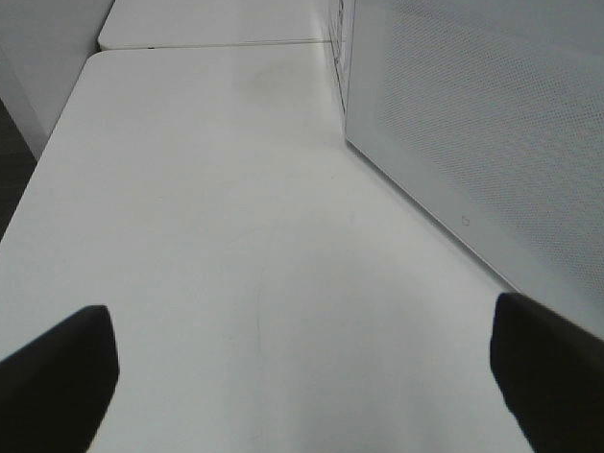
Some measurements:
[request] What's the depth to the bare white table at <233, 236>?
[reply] 45.8 centimeters.
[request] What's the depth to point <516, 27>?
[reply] 29.7 centimeters.
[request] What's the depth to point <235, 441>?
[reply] 34.0 centimeters.
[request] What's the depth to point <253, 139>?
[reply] 55.0 centimeters.
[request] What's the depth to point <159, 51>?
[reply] 67.7 centimeters.
